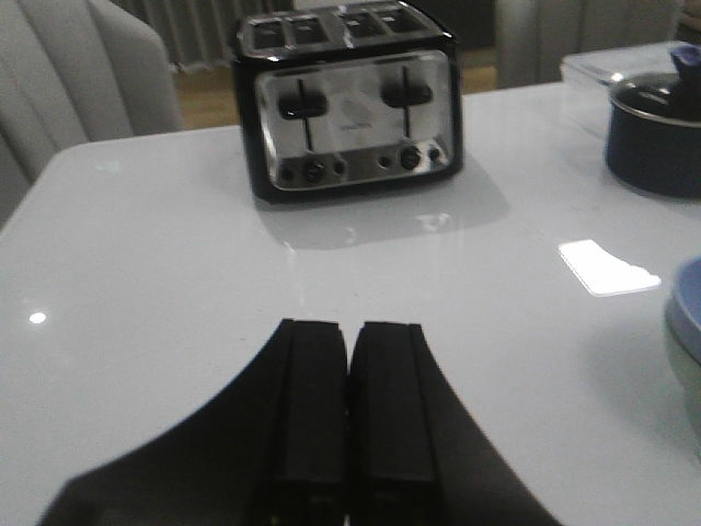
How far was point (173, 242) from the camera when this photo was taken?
1.983 ft

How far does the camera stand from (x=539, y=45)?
163.0 cm

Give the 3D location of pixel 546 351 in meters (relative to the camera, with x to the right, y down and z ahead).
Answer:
(0.154, 0.089, 0.427)

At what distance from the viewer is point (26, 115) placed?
1.300 m

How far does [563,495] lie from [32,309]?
1.589 ft

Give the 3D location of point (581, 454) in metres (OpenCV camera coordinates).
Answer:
(0.149, 0.140, 0.351)

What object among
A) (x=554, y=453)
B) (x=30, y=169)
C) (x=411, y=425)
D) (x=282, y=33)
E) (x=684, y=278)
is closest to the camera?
(x=411, y=425)

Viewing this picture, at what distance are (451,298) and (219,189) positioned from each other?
363mm

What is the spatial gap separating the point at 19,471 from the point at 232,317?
191 millimetres

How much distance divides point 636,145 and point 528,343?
12.13 inches

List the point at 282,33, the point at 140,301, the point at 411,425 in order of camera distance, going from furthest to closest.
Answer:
1. the point at 282,33
2. the point at 140,301
3. the point at 411,425

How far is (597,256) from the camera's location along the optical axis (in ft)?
1.725

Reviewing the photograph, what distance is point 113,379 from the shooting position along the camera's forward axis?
0.436 meters

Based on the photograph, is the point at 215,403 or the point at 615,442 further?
the point at 615,442

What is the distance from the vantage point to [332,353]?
0.342ft

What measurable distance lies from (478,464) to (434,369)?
0.083ft

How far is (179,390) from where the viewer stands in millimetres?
421

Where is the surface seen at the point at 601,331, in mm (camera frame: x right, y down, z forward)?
(204, 76, 440)

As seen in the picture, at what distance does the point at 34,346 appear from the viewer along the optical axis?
18.72 inches

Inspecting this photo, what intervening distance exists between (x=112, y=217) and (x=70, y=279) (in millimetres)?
125

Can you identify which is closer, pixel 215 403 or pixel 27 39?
pixel 215 403

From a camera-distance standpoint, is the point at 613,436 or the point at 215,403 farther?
the point at 613,436

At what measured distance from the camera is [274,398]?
87 mm
